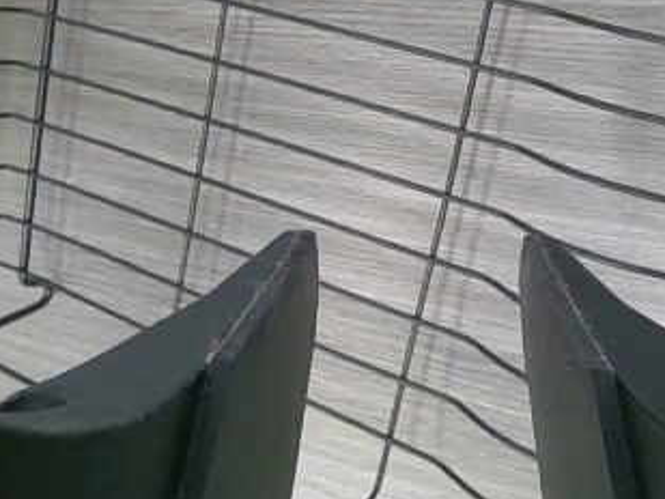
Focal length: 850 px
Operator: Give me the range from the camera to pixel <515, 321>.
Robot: 34 centimetres
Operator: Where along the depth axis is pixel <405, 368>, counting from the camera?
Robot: 38 centimetres
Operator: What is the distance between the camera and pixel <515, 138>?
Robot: 33 centimetres
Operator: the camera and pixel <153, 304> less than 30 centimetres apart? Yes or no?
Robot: no
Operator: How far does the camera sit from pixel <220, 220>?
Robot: 41 centimetres
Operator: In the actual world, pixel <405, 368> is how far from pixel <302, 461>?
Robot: 8 centimetres
